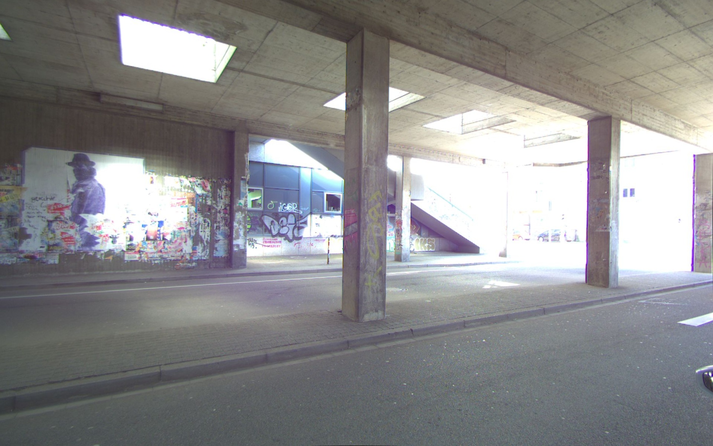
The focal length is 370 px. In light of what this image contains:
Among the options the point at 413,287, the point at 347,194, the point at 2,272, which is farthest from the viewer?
the point at 2,272

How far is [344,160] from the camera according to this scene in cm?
546

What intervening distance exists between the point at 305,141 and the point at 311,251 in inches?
223

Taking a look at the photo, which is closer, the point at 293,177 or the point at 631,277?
the point at 631,277

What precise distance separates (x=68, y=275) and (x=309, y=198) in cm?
984

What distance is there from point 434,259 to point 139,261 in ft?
36.9

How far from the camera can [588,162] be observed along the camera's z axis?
9.24m

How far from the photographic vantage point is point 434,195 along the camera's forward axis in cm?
1938

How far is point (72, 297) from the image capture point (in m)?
7.23

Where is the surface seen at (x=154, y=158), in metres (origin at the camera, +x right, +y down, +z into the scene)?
(-6.25, -1.96, 11.14)

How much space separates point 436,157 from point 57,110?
13.8 metres

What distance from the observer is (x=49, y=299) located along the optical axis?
22.8 ft

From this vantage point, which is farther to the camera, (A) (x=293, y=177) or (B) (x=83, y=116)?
(A) (x=293, y=177)

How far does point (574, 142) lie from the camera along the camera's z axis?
1490 centimetres

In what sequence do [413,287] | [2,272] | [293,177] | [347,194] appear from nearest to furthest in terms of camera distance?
1. [347,194]
2. [413,287]
3. [2,272]
4. [293,177]

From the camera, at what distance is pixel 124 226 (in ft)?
35.4

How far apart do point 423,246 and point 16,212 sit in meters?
17.5

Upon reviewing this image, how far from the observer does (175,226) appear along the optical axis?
37.7ft

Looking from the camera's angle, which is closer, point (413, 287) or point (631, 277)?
point (413, 287)

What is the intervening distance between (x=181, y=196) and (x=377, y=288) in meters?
7.08

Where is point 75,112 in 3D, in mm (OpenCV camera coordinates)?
(-7867, -3018, 10142)

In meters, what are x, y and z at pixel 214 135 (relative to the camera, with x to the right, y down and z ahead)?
(-4.78, -2.83, 12.03)

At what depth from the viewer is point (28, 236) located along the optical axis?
31.7 feet
